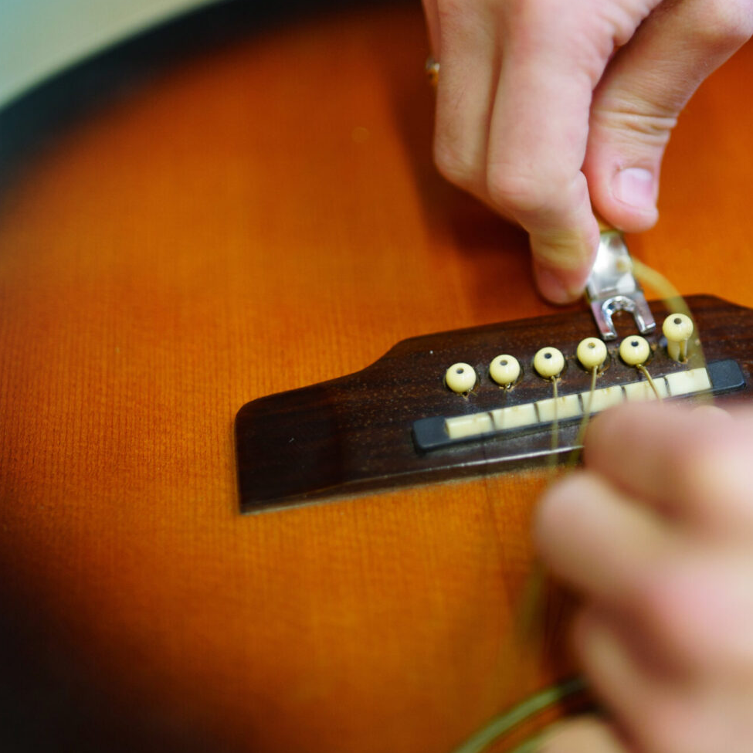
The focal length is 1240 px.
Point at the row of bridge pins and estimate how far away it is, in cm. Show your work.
Location: (587, 357)
Edges: (445, 383), (690, 336)
Size in pixels = sqrt((690 - 445)^2 + (383 - 336)^2) = 249 px
Actual size ≈ 6.1 cm
Depth = focal length * actual size / size in pixels = 1240 * 6.1 / 249 = 30.4 cm
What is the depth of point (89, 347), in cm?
31.0
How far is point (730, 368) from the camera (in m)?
0.300
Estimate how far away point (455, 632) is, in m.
0.260
